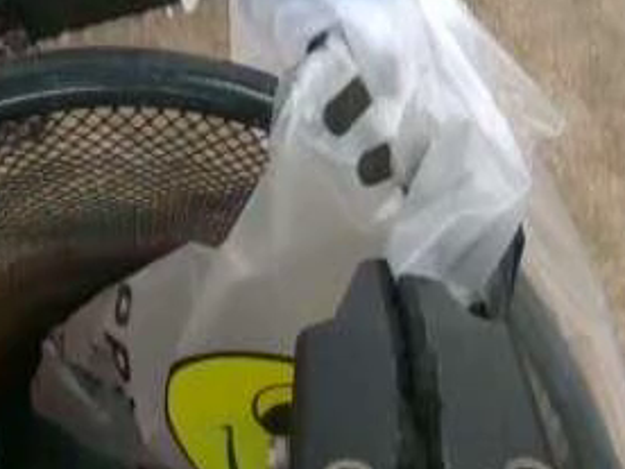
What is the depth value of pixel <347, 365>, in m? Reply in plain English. The camera is separated from pixel <347, 365> by 0.111 m.
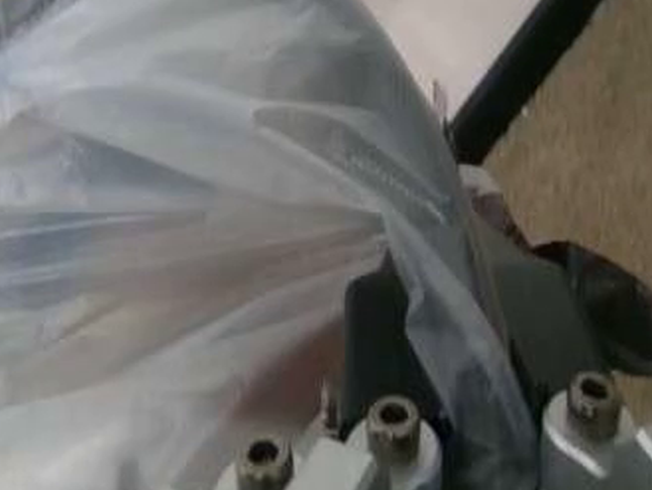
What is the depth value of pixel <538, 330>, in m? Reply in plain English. The camera is separated from pixel <538, 330> by 0.100 m.
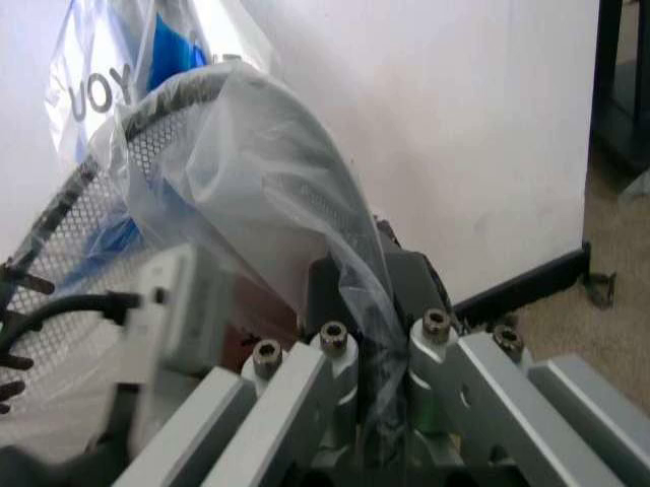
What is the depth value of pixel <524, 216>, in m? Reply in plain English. The camera is separated from pixel <524, 216> by 0.532 m.
